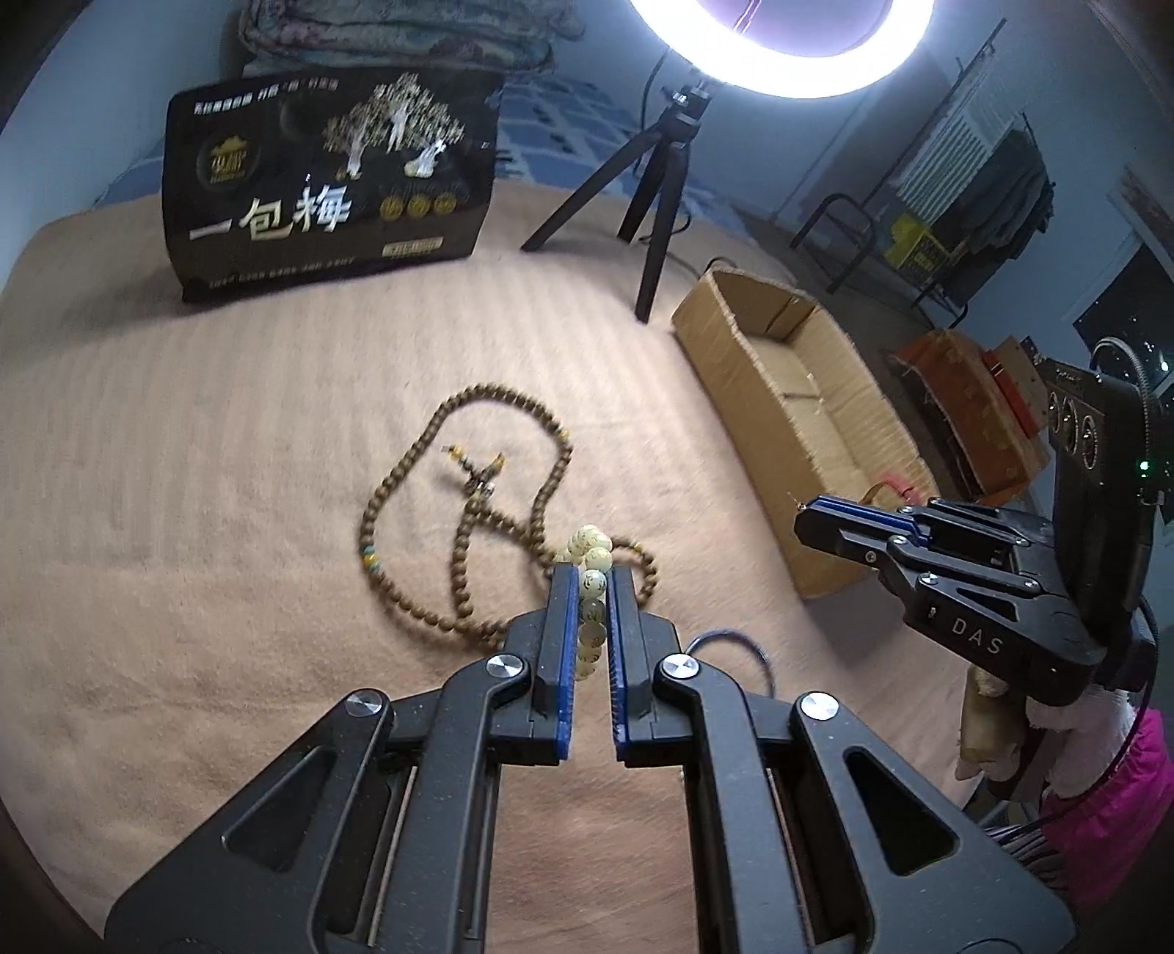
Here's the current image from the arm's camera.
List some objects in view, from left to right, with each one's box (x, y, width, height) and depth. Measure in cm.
1. brown bead necklace: [359, 383, 298, 265], 22.3 cm
2. black tripod: [522, 84, 189, 239], 28.5 cm
3. cardboard box: [673, 269, 265, 330], 38.2 cm

